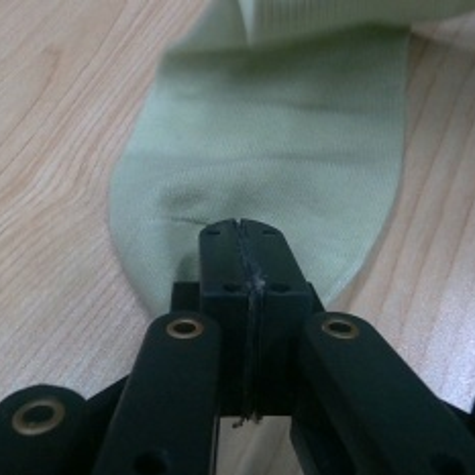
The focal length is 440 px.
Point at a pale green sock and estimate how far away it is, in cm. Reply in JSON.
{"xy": [266, 143], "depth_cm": 11.8}
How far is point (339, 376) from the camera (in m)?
0.061
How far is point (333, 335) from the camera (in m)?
0.070
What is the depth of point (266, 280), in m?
0.079
